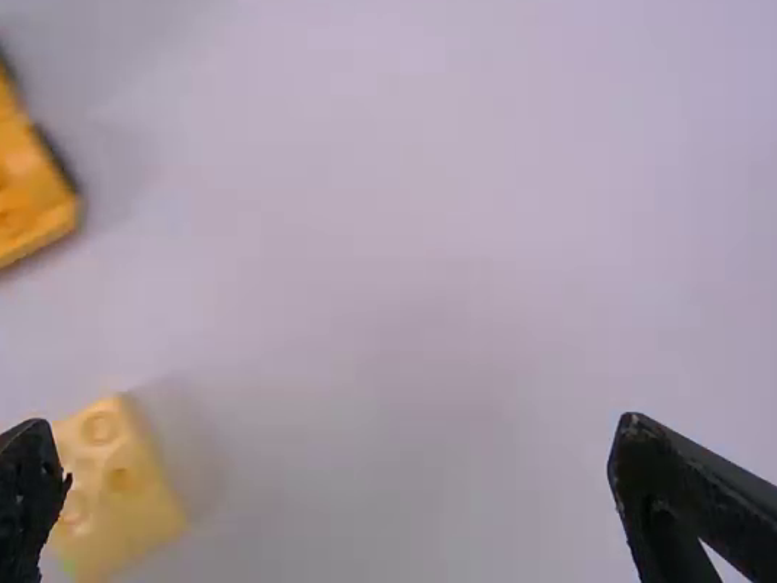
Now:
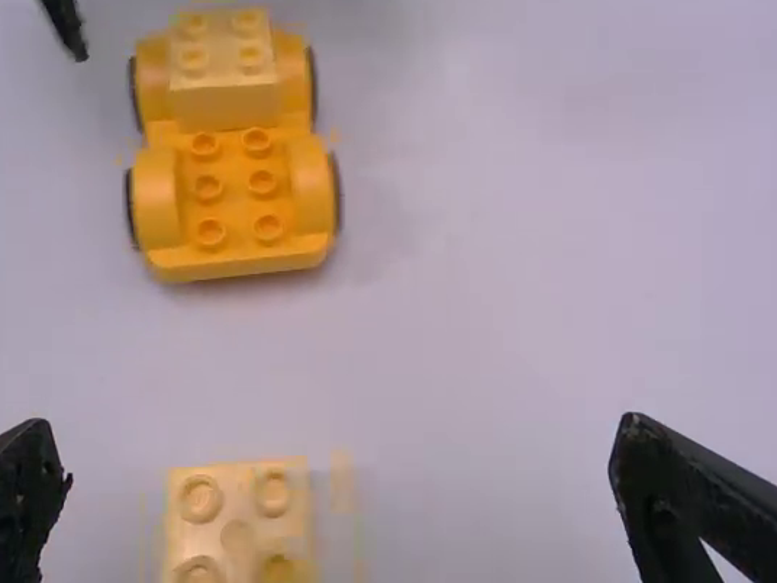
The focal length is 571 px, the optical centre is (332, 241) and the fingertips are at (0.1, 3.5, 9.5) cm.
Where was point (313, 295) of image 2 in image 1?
[83, 252]
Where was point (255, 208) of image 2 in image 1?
out of view
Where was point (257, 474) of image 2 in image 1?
[83, 419]
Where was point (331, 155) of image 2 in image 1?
[36, 126]
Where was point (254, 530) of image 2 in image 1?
[95, 457]
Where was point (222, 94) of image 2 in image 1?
out of view
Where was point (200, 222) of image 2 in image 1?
out of view
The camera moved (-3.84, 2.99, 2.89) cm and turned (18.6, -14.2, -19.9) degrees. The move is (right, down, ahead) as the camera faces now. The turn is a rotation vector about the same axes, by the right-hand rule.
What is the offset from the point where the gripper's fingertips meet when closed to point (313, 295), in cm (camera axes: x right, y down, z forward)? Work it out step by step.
Same point in image 1: (83, 252)
Lens distortion: small
With the camera's turn undone = (83, 252) rotated by (-18.6, 14.2, 19.9) degrees = (209, 373)
Disparity in x = 209 − 313 = -104 px
Pixels from centre = 209 − 332 = -123 px
Depth = (focal length × move right − pixels from centre × move ahead) ÷ disparity = (571 × (-3.84) − (-123) × 2.89) ÷ (-104) = (-2192.64 − (-355.47)) ÷ (-104) = -1837.17 ÷ (-104) = 17.7 cm
Right of the camera = (x − centre x) × depth ÷ focal length = (313 − 332) × 17.7 ÷ 571 = -0.6 cm
Down from the camera = (y − centre y) × depth ÷ focal length = (295 − 241) × 17.7 ÷ 571 = 1.7 cm
Offset = (right, down, depth) − fingertips = (-0.6, 1.7, 17.7) − (0.1, 3.5, 9.5) = (-0.7, -1.8, 8.2) cm
Between the fingers? no
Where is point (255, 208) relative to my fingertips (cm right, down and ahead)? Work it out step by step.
Same point in image 1: out of view, so can't triangulate
Depth by eye ≈ 16.5 cm
Right of the camera = (x − centre x) × depth ÷ focal length = (255 − 332) × 16.5 ÷ 571 = -2.2 cm
Down from the camera = (y − centre y) × depth ÷ focal length = (208 − 241) × 16.5 ÷ 571 = -1.0 cm
Offset = (right, down, depth) − fingertips = (-2.2, -1.0, 16.5) − (0.1, 3.5, 9.5) = (-2.3, -4.5, 7.0) cm
Between the fingers? no
